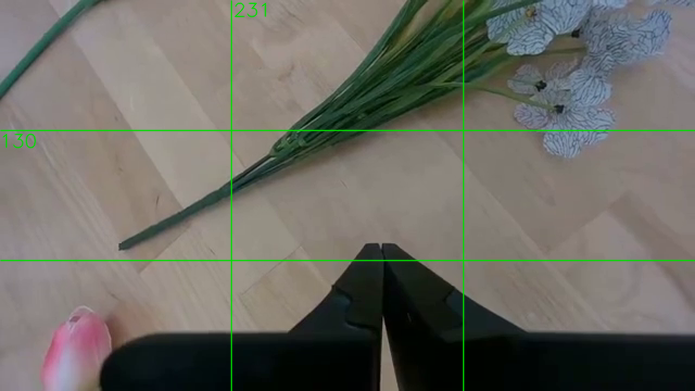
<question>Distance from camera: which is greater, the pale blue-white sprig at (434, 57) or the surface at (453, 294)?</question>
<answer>The pale blue-white sprig at (434, 57).</answer>
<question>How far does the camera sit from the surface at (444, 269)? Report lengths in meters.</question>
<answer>Approx. 0.17 m.</answer>
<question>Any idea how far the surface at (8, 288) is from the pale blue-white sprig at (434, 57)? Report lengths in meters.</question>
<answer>Approx. 0.31 m.</answer>
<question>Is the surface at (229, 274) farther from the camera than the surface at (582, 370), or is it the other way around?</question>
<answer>The surface at (229, 274).</answer>
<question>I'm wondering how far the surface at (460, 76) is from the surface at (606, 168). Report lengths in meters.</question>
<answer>Approx. 0.08 m.</answer>
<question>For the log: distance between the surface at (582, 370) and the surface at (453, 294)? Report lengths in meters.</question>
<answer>Approx. 0.04 m.</answer>
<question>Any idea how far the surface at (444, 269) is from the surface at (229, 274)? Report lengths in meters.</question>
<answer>Approx. 0.12 m.</answer>
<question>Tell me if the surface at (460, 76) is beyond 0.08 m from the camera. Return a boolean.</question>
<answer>True</answer>
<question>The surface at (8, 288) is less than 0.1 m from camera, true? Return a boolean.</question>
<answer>False</answer>
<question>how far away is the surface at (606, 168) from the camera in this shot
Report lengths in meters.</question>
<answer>Approx. 0.16 m.</answer>
